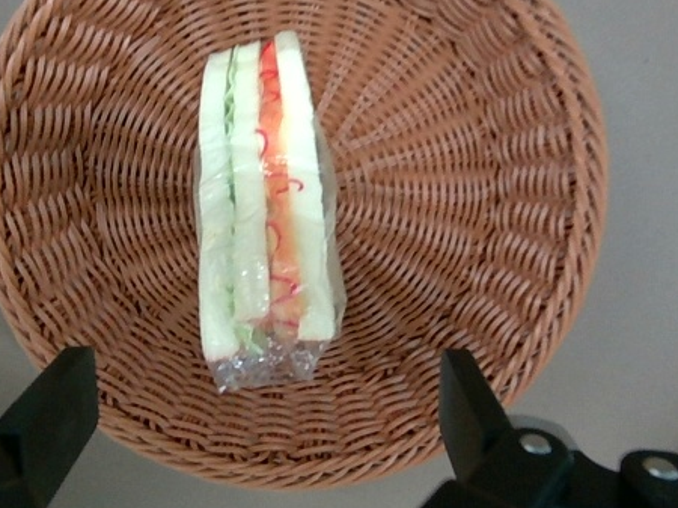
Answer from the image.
Q: Would the gripper still be short of the wrapped sandwich after advancing 85 mm in the direction it points?
A: no
Q: In the end effector's frame, where vertically is the wrapped sandwich compared with the gripper's line of pointing, in mm?
A: About 28 mm up.
Q: How long is a straight line from the fingertips to the basket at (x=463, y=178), in mm?
A: About 178 mm.
Q: If I wanted my jaws lined up with the wrapped sandwich, how far would I slide sideways, in mm?
A: Probably 6 mm left.
